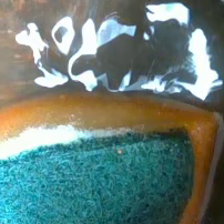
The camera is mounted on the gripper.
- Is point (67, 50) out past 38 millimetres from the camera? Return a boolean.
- true
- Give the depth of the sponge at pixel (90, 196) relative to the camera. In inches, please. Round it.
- about 3 inches
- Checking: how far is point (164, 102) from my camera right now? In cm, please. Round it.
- about 9 centimetres
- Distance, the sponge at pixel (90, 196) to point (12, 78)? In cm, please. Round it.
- about 4 centimetres
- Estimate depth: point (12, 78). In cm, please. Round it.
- about 9 centimetres
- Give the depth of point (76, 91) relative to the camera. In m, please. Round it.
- about 0.09 metres
